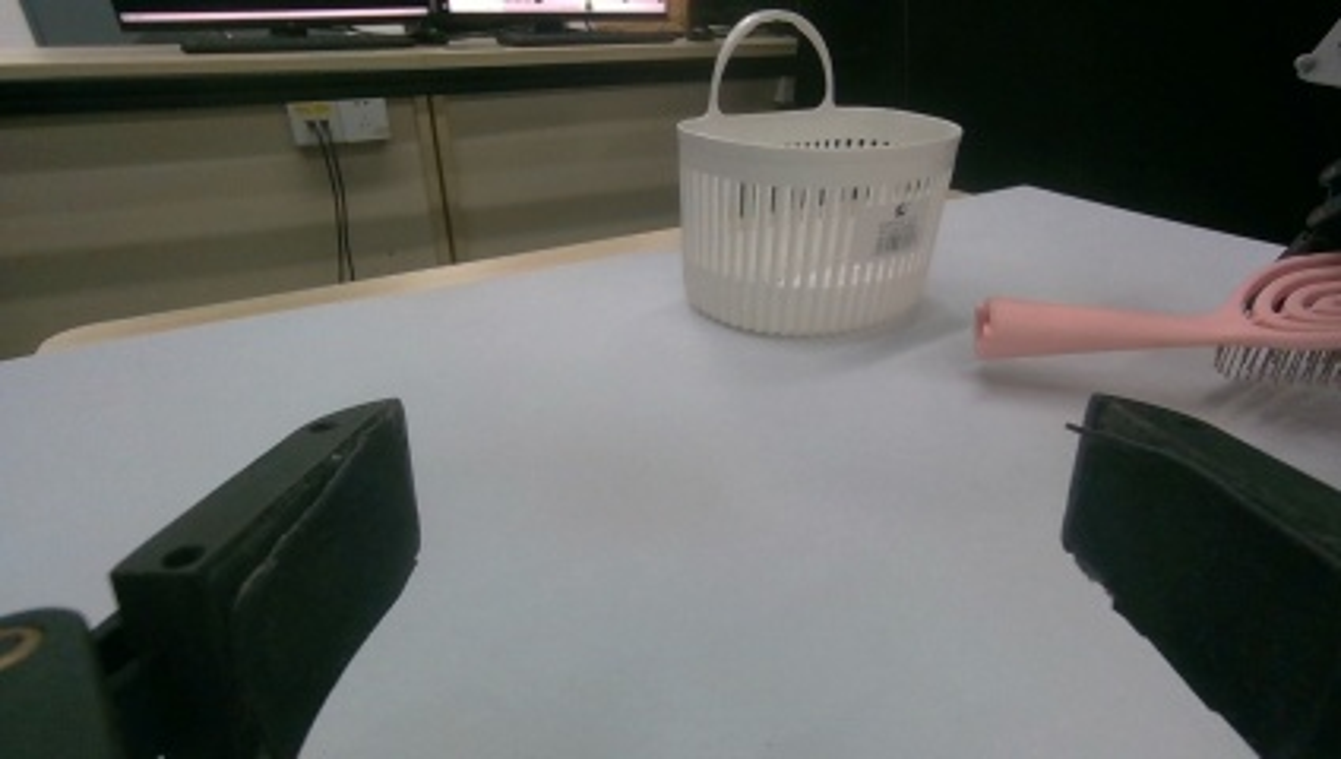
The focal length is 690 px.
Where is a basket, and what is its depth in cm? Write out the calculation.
Position in the image: (820, 222)
Endpoints: (678, 149), (939, 214)
Size in the image = √((939 - 678)² + (214 - 149)²) = 269 px
Physical size ≈ 14.1 cm
Depth = focal length × physical size / size in the image = 690 × 14.1 / 269 = 36.2 cm
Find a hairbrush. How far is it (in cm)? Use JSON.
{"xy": [1111, 327], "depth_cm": 30.5}
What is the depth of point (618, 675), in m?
0.188
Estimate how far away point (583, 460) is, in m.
0.274
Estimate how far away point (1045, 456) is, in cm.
27.7
